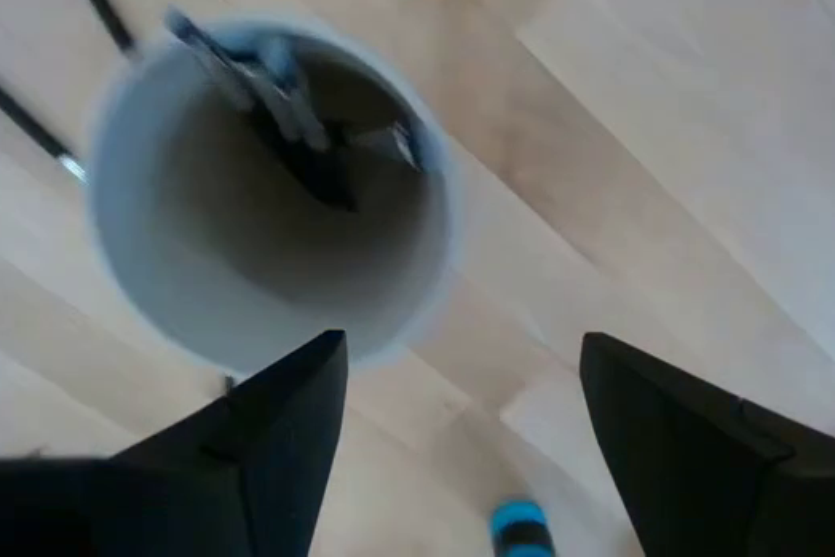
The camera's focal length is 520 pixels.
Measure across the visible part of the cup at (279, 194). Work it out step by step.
True size ~ 8.5 cm
Endpoints: (88, 208), (457, 182)
Apparent size = sqrt((457 - 88)**2 + (208 - 182)**2) = 370 px
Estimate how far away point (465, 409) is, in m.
0.277
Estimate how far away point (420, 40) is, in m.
0.217
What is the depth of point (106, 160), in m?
0.117
